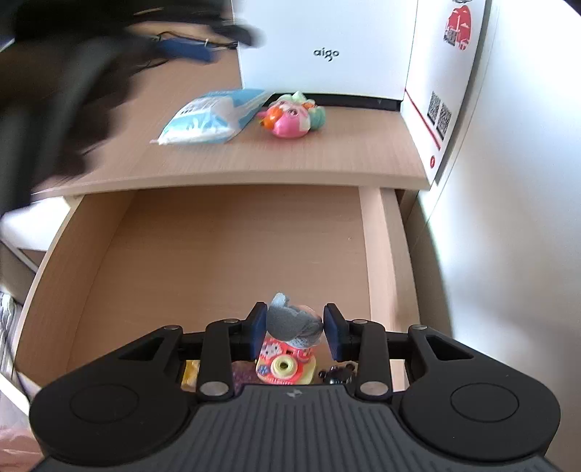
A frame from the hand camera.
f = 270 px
### How far is the point at (171,211) from where the picture was taken, in millimetres? Just the number.
367

### So how far is the point at (212,146) from the blue packet @ (214,115), in millimetres? Just the number.
33

